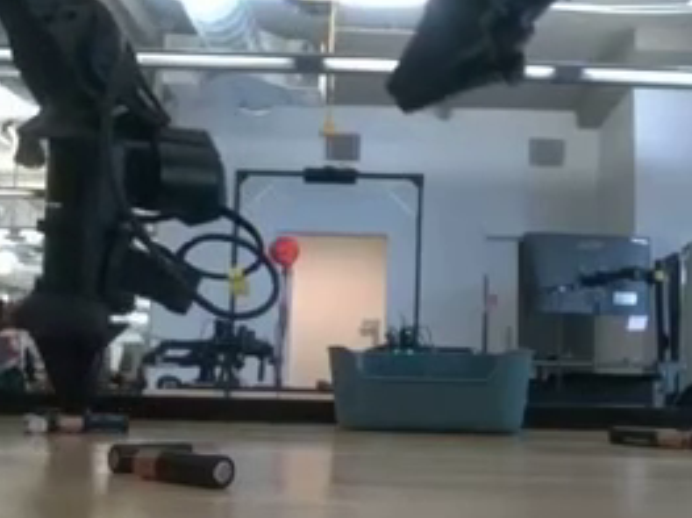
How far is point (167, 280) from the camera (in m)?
0.618
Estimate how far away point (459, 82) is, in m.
0.618
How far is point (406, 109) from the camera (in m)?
0.620
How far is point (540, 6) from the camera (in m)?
0.583
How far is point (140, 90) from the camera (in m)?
0.617
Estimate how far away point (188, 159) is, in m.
0.658
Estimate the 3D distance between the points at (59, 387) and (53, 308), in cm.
10.6
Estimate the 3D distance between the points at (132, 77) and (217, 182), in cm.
10.3
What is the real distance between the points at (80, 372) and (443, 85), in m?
0.334
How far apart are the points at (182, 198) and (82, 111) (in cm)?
9.5
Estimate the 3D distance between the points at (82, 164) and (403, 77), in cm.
23.1
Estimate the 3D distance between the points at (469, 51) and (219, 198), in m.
0.239
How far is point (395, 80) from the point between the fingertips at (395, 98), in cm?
2.4
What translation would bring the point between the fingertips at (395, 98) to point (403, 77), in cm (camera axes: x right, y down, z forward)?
0.6, -0.8, -2.6
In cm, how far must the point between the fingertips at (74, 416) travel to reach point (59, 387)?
2.9
